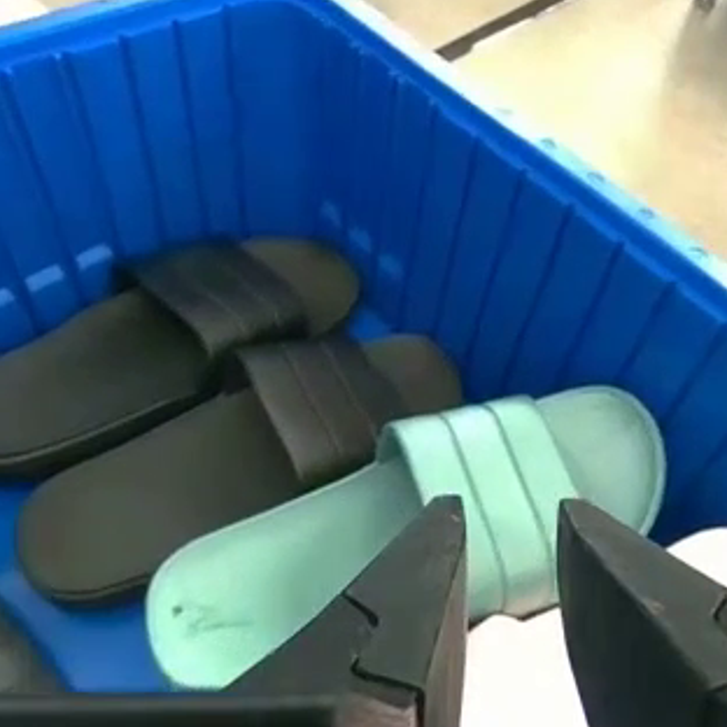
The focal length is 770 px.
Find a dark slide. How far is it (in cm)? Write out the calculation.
Position in the image: (283, 434)
Opposite edges: (22, 563), (425, 339)
Size in pixels = √((425 - 22)² + (563 - 339)²) = 461 px
True size ≈ 26.5 cm
Distance = focal length × true size / size in pixels = 770 × 26.5 / 461 = 44.3 cm
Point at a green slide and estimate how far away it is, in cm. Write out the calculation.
Position in the image: (520, 453)
Opposite edges: (148, 592), (665, 469)
Size in pixels = √((665 - 148)² + (592 - 469)²) = 531 px
True size ≈ 25.5 cm
Distance = focal length × true size / size in pixels = 770 × 25.5 / 531 = 37.0 cm
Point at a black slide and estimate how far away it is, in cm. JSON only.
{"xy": [117, 371], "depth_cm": 47.1}
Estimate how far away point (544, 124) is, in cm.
248.8
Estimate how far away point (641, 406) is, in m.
0.395
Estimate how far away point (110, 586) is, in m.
0.396
